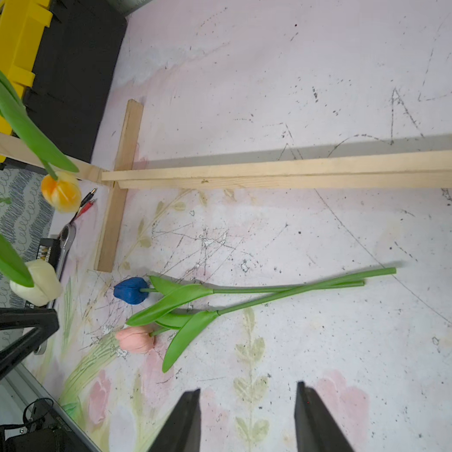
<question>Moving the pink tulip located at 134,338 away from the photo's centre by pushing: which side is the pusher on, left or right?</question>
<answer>right</answer>
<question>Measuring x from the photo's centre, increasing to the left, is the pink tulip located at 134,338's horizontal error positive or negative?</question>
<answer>positive</answer>
